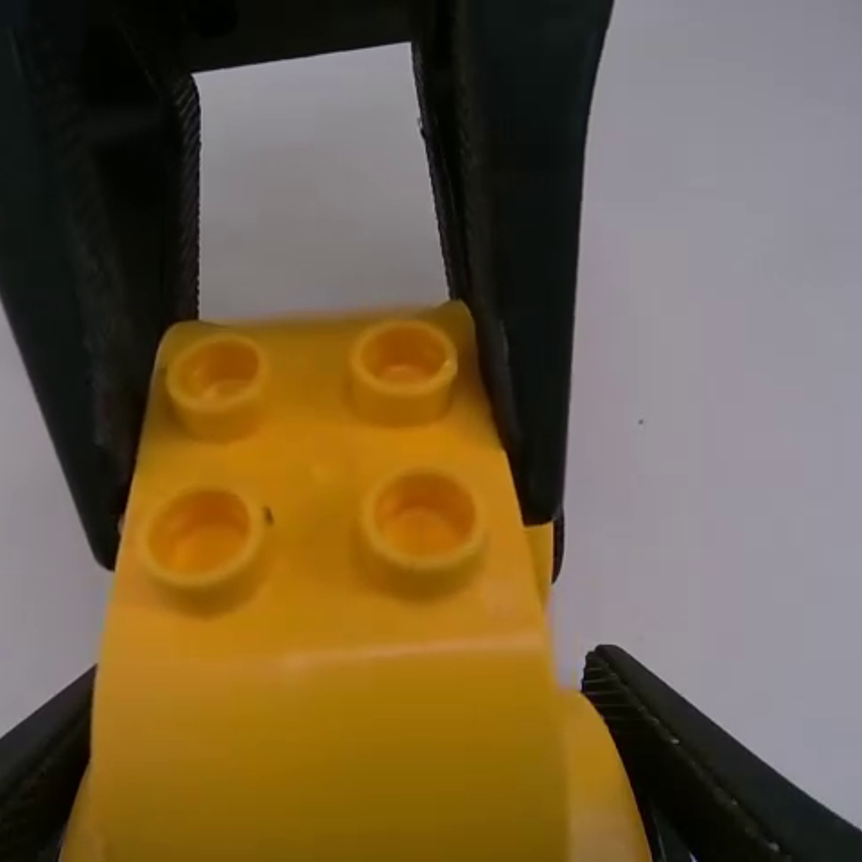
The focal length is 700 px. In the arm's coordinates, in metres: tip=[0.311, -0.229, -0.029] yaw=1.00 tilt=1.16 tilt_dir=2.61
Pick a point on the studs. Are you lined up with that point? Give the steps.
Studs: at (419, 518)
Spot straight below the gripper: (361, 692)
Gap right in the picture ~ 0.009 m
Gap up in the picture ~ -0.003 m
Picture right, in the arm's axes = (cos(yaw), sin(yaw)) = (cos(1.00), sin(1.00)) = (0.540, 0.841)
Picture up, in the arm's axes = (-sin(yaw), cos(yaw)) = (-0.841, 0.540)
Move = gap right * picture right + gap up * picture up = 0.009 * (0.540, 0.841) + (-0.003) * (-0.841, 0.540) = (0.007, 0.006) m
New position = tip + move = (0.311, -0.229) + (0.007, 0.006) = (0.318, -0.223) m
Distance to move = sqrt(0.007**2 + 0.006**2) = 0.009 m
Lined up (within 0.02 m)? 0.009 < 0.02, so yes
